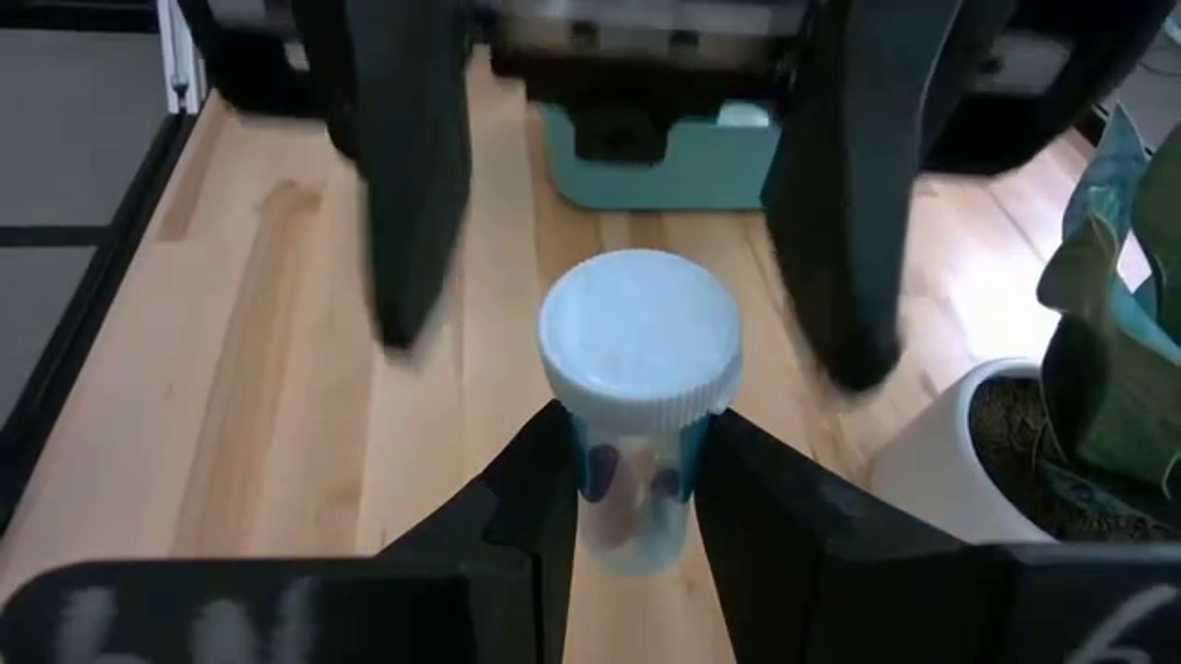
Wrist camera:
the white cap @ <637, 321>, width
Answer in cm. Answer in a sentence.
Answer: My estimate is 2.5 centimeters.
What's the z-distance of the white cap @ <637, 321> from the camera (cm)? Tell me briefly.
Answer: 7.7 centimeters, roughly.
